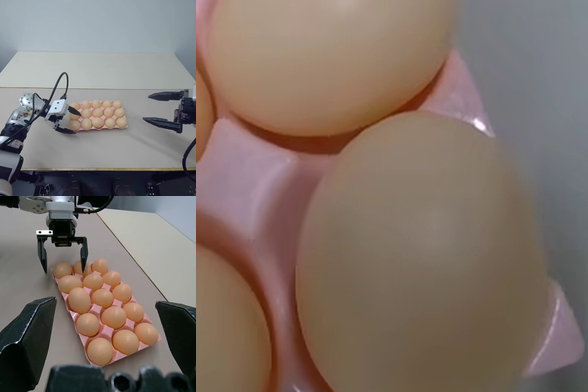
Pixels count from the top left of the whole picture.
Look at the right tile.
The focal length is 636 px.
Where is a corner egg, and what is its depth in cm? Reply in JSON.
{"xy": [421, 270], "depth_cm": 8.4}
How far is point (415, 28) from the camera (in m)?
0.104
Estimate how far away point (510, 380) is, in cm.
9.1
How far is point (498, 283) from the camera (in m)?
0.086
